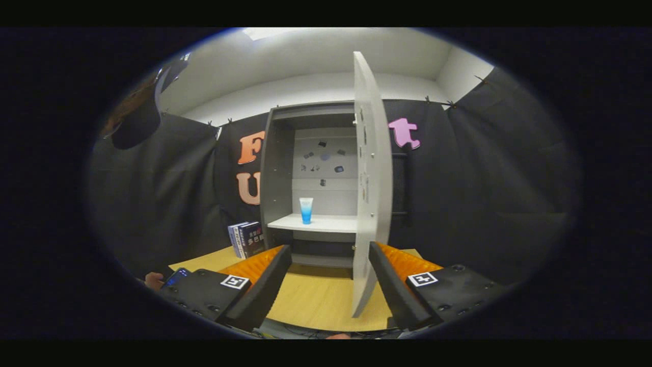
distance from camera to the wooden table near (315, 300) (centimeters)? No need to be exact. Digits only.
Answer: 47
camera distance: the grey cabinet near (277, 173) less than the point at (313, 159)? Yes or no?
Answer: yes
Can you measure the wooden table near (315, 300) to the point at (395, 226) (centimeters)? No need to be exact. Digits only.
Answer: 57
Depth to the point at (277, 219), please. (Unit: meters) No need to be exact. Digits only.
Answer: 0.73
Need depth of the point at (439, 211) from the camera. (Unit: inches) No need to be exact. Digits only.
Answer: 30
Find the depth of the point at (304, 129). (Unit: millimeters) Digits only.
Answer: 889
